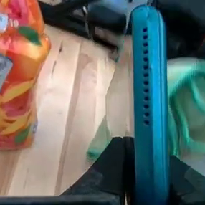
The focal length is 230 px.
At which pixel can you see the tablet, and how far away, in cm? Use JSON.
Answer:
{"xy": [149, 174], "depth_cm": 6.3}

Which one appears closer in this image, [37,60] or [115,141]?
[115,141]

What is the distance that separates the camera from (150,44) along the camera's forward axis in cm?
6.8

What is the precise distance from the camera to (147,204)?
0.062m

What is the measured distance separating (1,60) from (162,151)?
0.183 m

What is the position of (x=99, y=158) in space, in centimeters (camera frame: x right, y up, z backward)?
(-0.1, -1.9, -8.1)

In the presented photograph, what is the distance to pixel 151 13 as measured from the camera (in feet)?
0.228

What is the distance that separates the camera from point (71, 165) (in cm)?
31.2

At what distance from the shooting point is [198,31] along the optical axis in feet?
0.700

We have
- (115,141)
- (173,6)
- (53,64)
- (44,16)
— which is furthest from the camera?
(44,16)

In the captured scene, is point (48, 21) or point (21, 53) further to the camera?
point (48, 21)

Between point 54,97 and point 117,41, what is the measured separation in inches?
6.44

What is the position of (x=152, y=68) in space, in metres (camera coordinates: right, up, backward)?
(0.015, 0.010, -0.067)

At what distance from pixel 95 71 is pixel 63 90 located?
0.361 feet

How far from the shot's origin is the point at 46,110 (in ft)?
1.205

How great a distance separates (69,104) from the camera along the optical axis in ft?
1.306

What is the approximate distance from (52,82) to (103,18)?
19.3 centimetres

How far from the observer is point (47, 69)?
0.447 m
